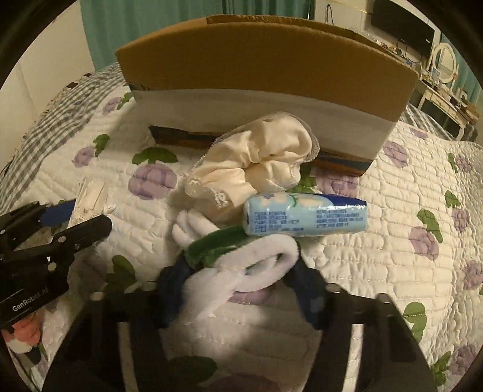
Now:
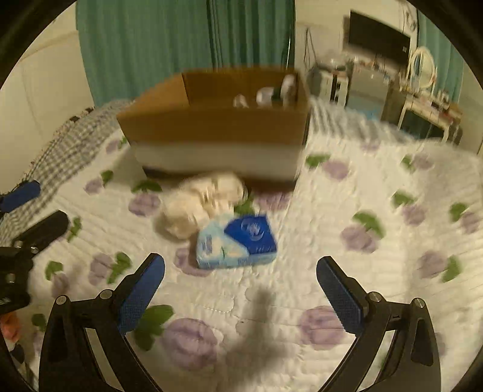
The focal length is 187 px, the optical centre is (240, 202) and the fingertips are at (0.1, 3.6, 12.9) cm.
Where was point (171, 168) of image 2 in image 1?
[195, 128]
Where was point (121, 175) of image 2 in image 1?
[120, 140]
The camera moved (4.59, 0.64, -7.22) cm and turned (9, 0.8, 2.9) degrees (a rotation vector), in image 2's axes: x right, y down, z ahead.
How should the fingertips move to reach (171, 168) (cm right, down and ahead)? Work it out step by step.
Match in image 1: (195, 128)
Lens distortion: too large to triangulate
Estimated depth ~ 21.8 cm
Right of the camera ~ -8.6 cm
Down from the camera ~ -4.2 cm
Offset = (right, down, depth) - fingertips = (-8.6, -4.2, 21.8) - (0.1, 3.6, 12.9) = (-8.7, -7.8, 8.9) cm
Would closing now pinch that exact spot? no
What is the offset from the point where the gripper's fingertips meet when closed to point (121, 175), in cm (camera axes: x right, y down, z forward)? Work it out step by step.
Match in image 1: (120, 140)
Lens distortion: too large to triangulate
Estimated depth ~ 26.5 cm
Right of the camera ~ -19.9 cm
Down from the camera ~ -4.5 cm
Offset = (right, down, depth) - fingertips = (-19.9, -4.5, 26.5) - (0.1, 3.6, 12.9) = (-20.0, -8.1, 13.6) cm
Would closing now pinch that exact spot? no
